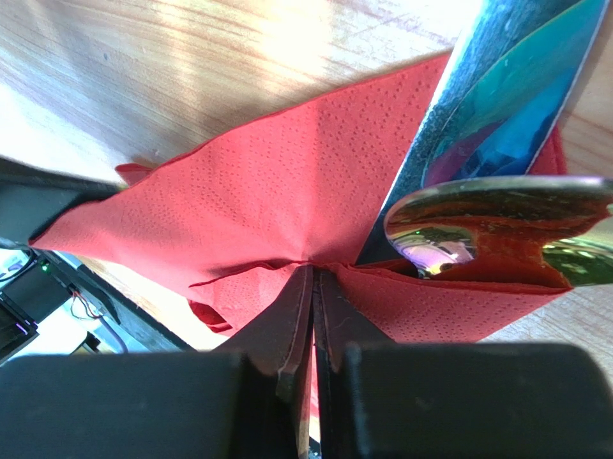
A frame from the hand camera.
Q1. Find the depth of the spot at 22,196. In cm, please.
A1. 15.0

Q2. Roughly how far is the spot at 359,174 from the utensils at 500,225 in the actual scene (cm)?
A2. 3.4

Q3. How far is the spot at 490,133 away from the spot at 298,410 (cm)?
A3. 5.9

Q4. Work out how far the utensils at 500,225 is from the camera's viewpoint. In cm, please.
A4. 8.5

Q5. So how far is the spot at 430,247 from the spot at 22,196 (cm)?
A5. 14.3

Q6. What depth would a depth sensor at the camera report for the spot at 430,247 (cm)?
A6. 10.0

